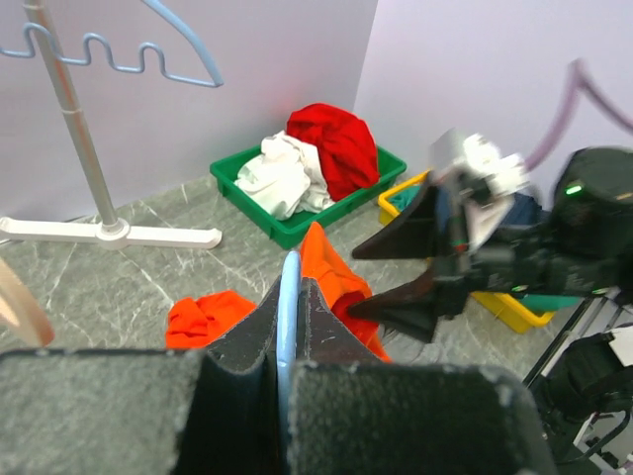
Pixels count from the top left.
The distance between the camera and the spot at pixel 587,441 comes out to 550mm.
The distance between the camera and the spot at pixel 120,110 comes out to 652mm.
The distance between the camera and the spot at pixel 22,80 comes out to 545mm.
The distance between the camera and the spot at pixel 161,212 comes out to 751mm.
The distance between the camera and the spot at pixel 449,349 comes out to 630mm.
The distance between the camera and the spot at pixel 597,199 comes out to 239mm.
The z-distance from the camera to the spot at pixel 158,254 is 680mm.
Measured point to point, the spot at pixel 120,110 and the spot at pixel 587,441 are 891mm apart.
